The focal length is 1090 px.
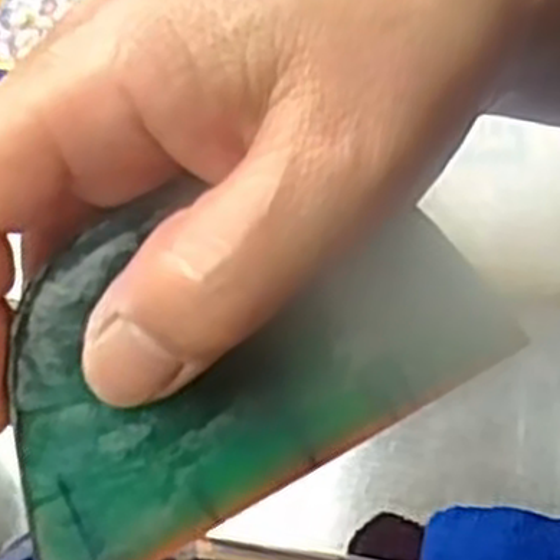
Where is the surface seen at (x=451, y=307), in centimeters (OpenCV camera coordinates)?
(3.3, 0.5, 21.1)

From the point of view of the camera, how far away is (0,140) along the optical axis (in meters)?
0.179

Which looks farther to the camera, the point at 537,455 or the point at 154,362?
the point at 537,455

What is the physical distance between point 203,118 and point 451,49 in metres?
0.044

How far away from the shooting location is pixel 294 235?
0.573 ft

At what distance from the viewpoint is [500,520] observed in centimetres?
30.8

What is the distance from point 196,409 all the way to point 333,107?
2.36 inches

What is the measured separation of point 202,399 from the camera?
0.197 metres

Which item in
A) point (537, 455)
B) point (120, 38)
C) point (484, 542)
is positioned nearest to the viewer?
point (120, 38)

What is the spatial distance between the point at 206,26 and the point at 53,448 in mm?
76

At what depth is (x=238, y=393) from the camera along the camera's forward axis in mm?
199

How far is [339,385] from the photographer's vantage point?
20.5cm

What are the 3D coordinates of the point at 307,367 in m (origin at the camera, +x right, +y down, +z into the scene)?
(0.005, 0.016, 0.203)

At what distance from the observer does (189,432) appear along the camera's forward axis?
7.75 inches

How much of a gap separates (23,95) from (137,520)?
2.96 inches

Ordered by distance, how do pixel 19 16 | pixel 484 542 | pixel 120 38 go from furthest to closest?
1. pixel 19 16
2. pixel 484 542
3. pixel 120 38

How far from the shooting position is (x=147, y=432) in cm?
19.5

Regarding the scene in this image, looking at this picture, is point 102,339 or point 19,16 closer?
point 102,339

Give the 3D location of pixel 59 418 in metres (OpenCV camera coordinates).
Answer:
(-0.038, 0.024, 0.193)

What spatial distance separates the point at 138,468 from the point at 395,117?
7.5 cm

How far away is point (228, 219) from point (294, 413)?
4.5cm

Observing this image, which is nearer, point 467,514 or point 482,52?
point 482,52

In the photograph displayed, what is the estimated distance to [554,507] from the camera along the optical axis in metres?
0.368
